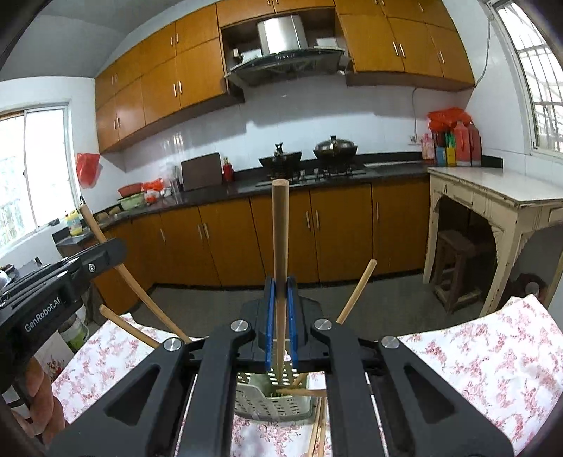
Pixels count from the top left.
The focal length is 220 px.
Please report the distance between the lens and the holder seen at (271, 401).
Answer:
19.9 centimetres.
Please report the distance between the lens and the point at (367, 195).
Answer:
124.5 centimetres.
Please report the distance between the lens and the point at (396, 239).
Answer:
131.0 centimetres.
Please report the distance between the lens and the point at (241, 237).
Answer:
146.8 centimetres.
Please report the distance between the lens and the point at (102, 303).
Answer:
118.2 centimetres.
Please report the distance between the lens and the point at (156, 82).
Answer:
131.7 centimetres.
